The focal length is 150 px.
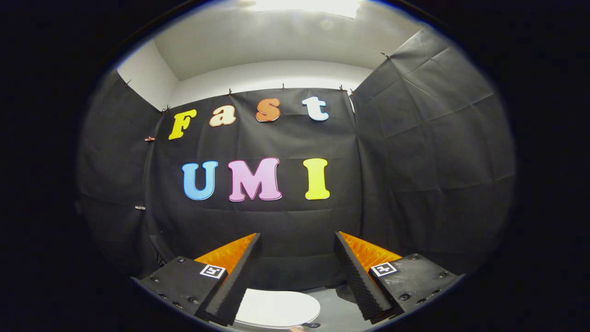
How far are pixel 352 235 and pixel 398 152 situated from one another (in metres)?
0.72

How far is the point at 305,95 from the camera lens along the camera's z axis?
1.16m

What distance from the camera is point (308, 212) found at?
0.95m

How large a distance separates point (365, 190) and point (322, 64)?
2.35 m

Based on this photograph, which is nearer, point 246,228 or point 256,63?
point 246,228

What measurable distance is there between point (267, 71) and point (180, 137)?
1.64 metres

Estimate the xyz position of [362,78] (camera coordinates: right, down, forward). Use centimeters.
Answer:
(104.3, -170.5, 183.1)

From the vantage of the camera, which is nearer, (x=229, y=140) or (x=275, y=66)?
(x=229, y=140)

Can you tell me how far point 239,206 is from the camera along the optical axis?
933 millimetres

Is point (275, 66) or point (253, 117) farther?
point (275, 66)

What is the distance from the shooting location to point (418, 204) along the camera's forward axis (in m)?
0.55

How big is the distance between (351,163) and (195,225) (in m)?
1.33

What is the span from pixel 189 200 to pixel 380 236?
1.42 metres

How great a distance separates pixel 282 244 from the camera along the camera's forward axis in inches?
35.54

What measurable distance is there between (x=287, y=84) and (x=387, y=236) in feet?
5.46

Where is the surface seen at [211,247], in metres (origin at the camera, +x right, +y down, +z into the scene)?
(-0.694, 0.716, 0.847)

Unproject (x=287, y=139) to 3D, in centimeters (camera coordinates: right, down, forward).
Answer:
(-8.3, -24.4, 106.1)

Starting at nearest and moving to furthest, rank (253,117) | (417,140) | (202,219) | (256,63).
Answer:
(417,140), (202,219), (253,117), (256,63)

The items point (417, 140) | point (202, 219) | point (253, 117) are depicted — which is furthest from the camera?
point (253, 117)

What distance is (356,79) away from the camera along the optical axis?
1.81m

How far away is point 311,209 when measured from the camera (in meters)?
0.96

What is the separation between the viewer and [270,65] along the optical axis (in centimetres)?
174.4

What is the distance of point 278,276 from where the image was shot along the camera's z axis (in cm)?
84.4
